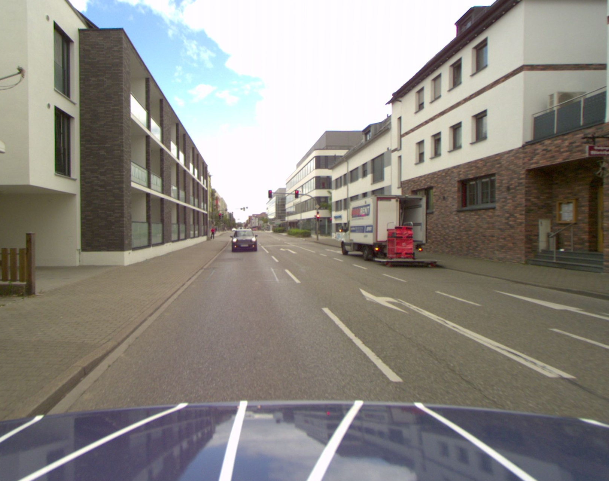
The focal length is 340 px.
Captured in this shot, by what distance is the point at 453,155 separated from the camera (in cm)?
1789

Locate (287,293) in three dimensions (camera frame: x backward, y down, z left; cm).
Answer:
(-858, 132, 52)

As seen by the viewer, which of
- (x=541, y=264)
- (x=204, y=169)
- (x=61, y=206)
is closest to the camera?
(x=61, y=206)

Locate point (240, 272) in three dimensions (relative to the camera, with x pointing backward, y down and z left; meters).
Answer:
(-12.35, 1.18, 2.50)

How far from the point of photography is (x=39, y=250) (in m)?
11.5

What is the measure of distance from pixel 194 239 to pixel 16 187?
20.9m

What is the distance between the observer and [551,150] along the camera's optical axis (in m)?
12.8

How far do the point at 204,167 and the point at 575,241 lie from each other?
1305 inches

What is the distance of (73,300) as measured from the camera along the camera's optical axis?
7.01 meters

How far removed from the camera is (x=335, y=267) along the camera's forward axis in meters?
14.4

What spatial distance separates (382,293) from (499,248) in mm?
8565

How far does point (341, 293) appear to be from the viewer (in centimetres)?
861

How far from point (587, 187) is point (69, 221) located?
18.1 m

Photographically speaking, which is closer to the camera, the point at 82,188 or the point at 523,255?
the point at 82,188

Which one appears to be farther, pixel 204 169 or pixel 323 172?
pixel 323 172

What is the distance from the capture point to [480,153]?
1606cm

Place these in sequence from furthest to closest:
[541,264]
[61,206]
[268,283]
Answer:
1. [541,264]
2. [61,206]
3. [268,283]

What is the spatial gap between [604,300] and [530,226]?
221 inches

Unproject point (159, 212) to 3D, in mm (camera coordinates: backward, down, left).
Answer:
(-19516, -1722, 9014)

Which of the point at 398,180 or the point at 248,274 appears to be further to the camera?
the point at 398,180

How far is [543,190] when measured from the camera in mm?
13936

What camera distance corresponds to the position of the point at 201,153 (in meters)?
34.2

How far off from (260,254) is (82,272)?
1074 cm
